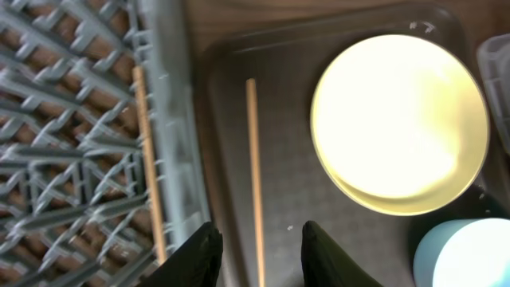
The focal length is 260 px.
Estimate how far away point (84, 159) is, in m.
0.250
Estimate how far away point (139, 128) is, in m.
0.261
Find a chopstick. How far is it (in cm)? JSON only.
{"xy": [250, 83], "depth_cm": 27.6}
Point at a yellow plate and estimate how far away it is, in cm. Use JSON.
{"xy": [399, 120], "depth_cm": 27.9}
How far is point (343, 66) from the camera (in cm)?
27.1
